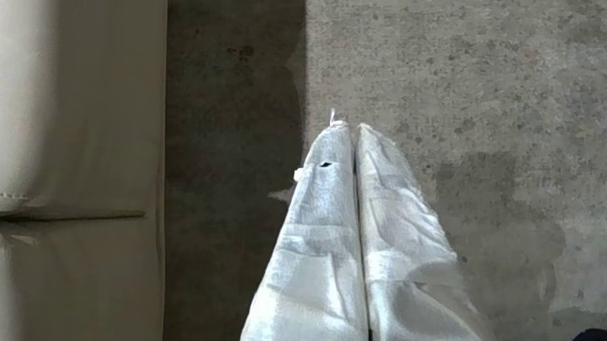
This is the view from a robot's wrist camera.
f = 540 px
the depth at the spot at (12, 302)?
20.6 cm
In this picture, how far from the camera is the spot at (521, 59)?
62.6 cm
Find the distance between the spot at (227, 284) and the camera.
60.1 cm
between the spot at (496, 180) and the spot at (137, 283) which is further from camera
the spot at (496, 180)
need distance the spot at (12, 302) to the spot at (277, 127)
43.0 cm
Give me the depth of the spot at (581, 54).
62.7 cm
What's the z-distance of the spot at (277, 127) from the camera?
61.7 cm
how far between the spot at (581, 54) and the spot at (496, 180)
18.1 cm
